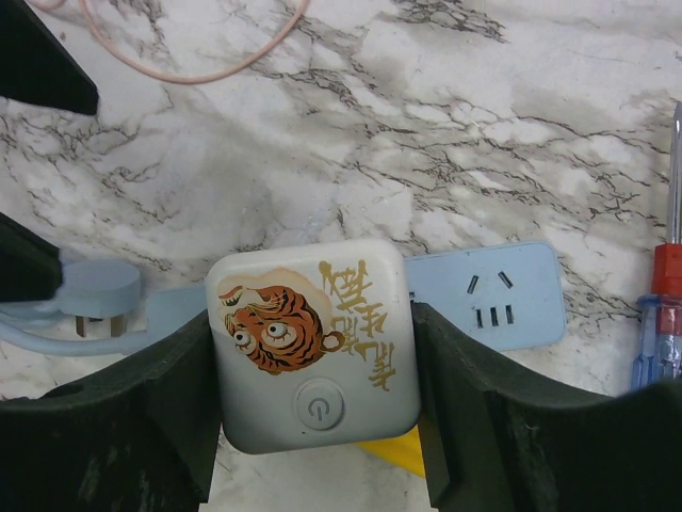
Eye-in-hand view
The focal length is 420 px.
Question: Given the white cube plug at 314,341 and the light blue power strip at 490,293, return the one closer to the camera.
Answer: the white cube plug

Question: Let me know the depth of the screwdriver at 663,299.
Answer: around 18 cm

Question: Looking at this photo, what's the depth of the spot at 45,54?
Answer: around 15 cm

